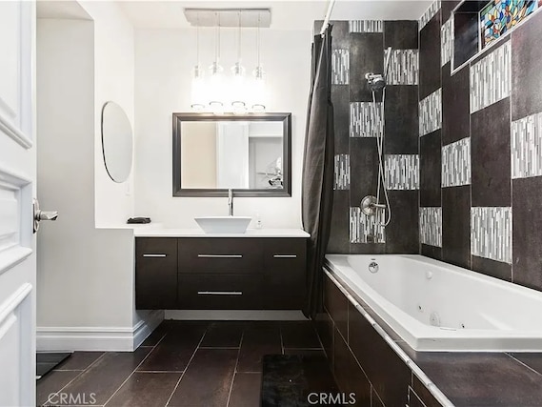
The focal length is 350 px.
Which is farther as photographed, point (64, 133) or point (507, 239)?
point (64, 133)

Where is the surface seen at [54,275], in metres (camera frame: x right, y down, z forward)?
(-1.46, 0.49, 2.40)

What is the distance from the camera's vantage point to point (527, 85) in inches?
63.8

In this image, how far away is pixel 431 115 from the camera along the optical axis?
260 cm

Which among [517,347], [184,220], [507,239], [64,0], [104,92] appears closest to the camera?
[517,347]

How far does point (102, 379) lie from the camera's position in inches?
78.8

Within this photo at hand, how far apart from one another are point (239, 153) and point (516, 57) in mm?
2003

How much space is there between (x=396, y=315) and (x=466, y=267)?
1.22 m

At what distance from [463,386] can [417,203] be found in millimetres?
2161

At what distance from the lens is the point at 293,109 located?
3.03 metres

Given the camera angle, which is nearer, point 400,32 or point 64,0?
point 64,0

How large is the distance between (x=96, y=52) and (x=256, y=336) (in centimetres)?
229

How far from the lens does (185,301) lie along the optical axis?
249 centimetres

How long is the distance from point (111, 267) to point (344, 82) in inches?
87.4

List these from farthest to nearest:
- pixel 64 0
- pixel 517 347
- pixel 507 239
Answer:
1. pixel 64 0
2. pixel 507 239
3. pixel 517 347

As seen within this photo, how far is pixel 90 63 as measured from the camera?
2.36 metres

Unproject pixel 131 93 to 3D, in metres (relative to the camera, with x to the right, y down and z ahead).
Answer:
(-1.17, -0.92, 2.98)

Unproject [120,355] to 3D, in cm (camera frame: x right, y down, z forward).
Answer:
(-99, 100, 234)

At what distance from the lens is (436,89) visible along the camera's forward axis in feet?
8.23

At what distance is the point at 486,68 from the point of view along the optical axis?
6.32ft

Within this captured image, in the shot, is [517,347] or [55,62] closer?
[517,347]

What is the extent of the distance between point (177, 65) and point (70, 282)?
1.90 m

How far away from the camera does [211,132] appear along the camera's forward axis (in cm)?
305
